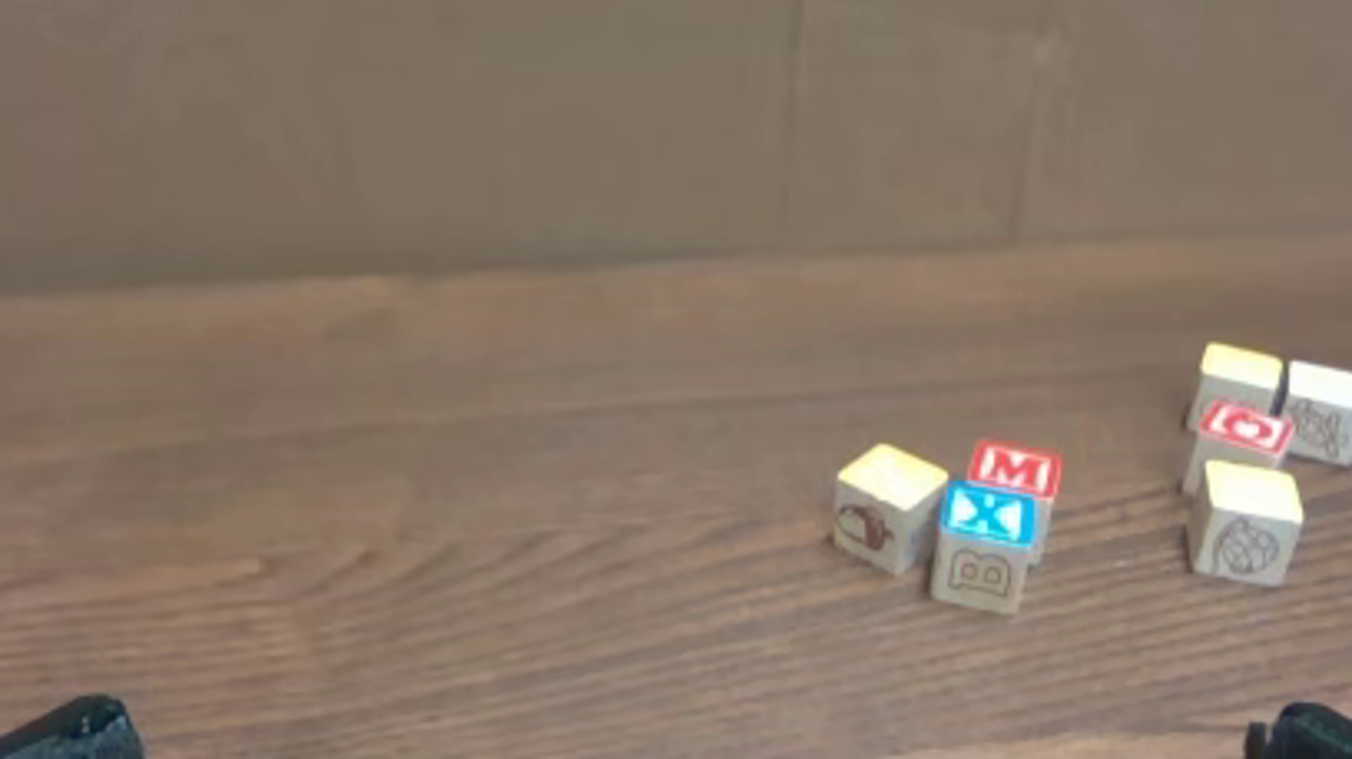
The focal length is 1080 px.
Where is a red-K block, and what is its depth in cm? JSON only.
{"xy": [1009, 468], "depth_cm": 39.1}
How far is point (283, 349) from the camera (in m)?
0.530
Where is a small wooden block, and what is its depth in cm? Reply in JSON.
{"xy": [1247, 512], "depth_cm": 37.0}
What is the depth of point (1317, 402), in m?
0.441
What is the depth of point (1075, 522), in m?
0.414
